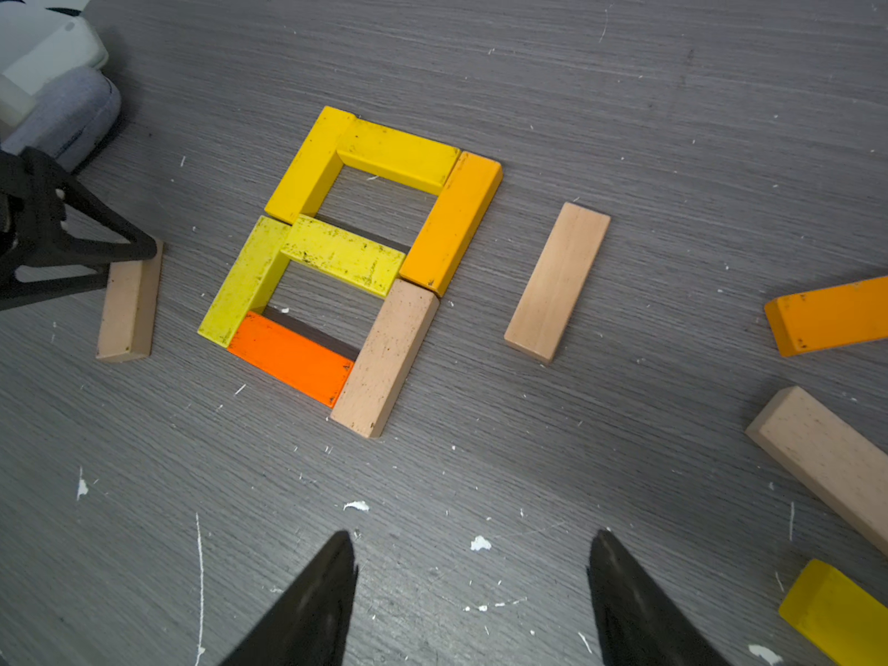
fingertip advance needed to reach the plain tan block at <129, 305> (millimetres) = 193
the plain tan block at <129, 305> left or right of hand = left
